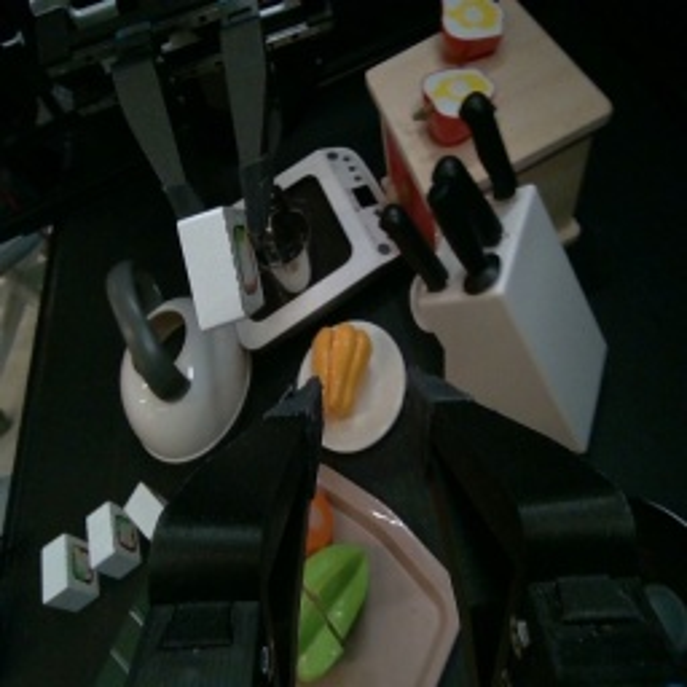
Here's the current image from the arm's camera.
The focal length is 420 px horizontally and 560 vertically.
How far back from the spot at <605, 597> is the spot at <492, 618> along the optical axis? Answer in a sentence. It's 0.030 m deeper.
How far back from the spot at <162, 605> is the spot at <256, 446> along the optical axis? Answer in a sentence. It's 0.027 m deeper.
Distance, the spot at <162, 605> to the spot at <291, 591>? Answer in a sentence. My estimate is 0.040 m.
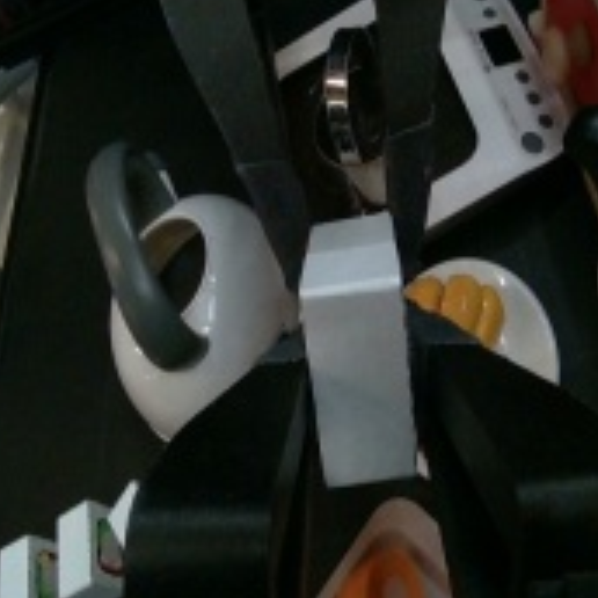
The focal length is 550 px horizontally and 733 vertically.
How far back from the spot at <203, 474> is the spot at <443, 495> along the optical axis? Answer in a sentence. It's 0.035 m deeper.
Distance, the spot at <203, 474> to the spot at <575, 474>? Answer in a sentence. My estimate is 0.052 m.
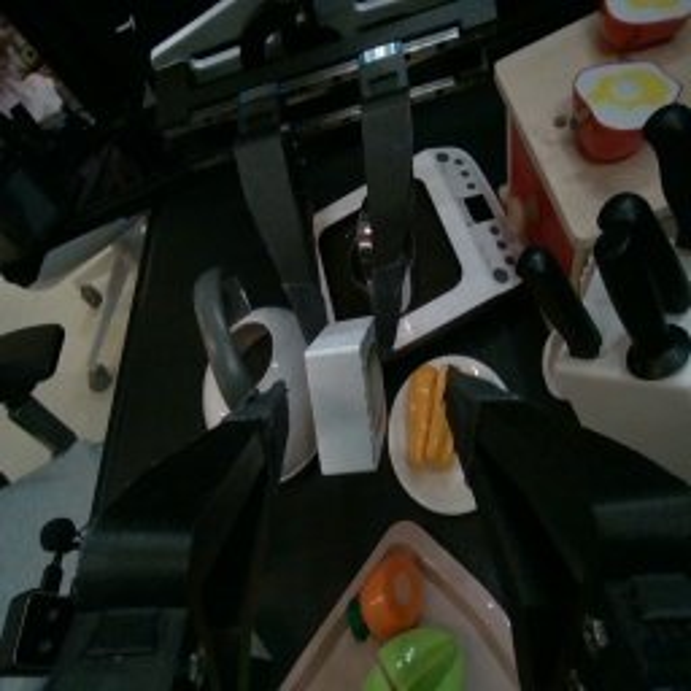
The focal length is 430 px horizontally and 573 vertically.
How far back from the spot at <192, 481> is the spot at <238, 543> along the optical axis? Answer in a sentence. It's 0.025 m deeper.
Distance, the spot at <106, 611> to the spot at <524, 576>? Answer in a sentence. My estimate is 0.092 m.
